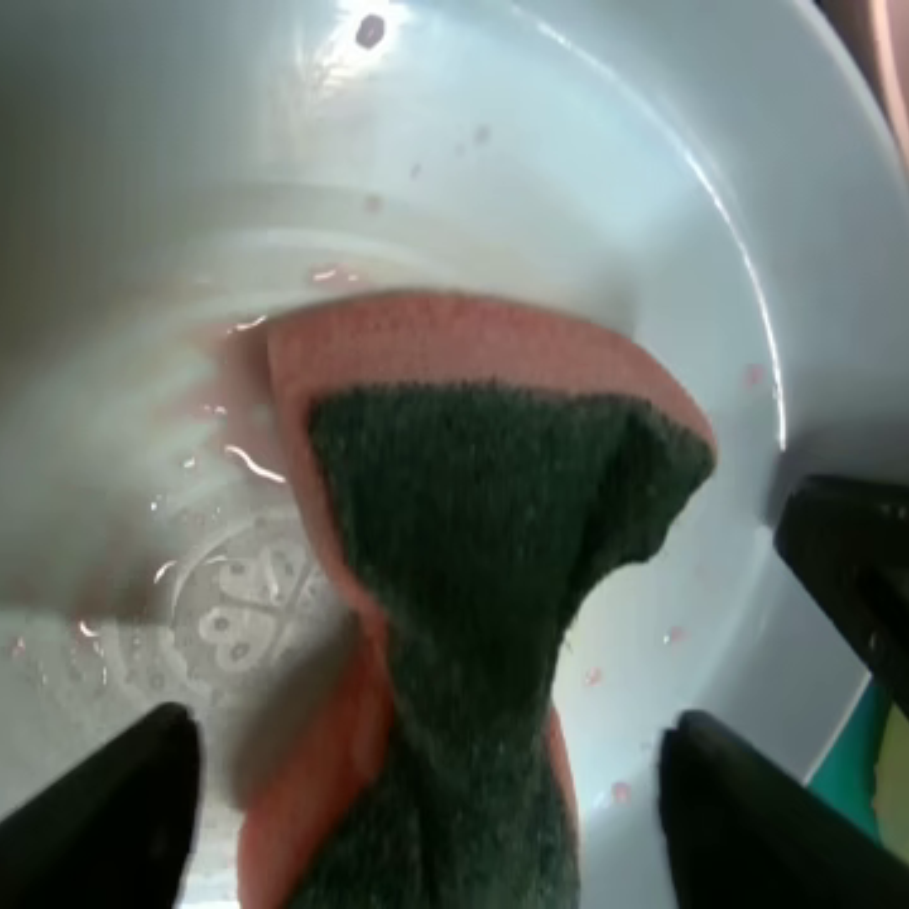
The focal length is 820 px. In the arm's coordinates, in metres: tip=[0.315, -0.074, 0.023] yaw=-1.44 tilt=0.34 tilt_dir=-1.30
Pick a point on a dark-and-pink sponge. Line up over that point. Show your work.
Dark-and-pink sponge: at (481, 556)
Going straight down, the gripper lands at: (424, 747)
Gap right in the picture ≈ 0.005 m
Gap up in the picture ≈ 0.027 m
Picture right, in the arm's axes = (cos(yaw), sin(yaw)) = (cos(-1.44), sin(-1.44)) = (0.130, -0.991)
Picture up, in the arm's axes = (-sin(yaw), cos(yaw)) = (0.991, 0.130)
Move = gap right × picture right + gap up × picture up = 0.005 × (0.130, -0.991) + 0.027 × (0.991, 0.130) = (0.027, -0.001) m
Goal = tip + move = (0.315, -0.074) + (0.027, -0.001) = (0.342, -0.075) m
Distance to move = √(0.027² + (-0.001)²) = 0.027 m
Lined up before the move (within 0.02 m)? 0.027 ≥ 0.02, so no
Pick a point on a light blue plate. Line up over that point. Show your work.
Light blue plate: at (1, 301)
Going straight down, the gripper lands at: (424, 747)
Gap right in the picture ≈ -0.039 m
Gap up in the picture ≈ 0.049 m
Picture right, in the arm's axes = (cos(yaw), sin(yaw)) = (cos(-1.44), sin(-1.44)) = (0.130, -0.991)
Picture up, in the arm's axes = (-sin(yaw), cos(yaw)) = (0.991, 0.130)
Move = gap right × picture right + gap up × picture up = -0.039 × (0.130, -0.991) + 0.049 × (0.991, 0.130) = (0.043, 0.045) m
Goal = tip + move = (0.315, -0.074) + (0.043, 0.045) = (0.358, -0.029) m
Distance to move = √(0.043² + 0.045²) = 0.062 m
Lined up before the move (within 0.02 m)? 0.062 ≥ 0.02, so no
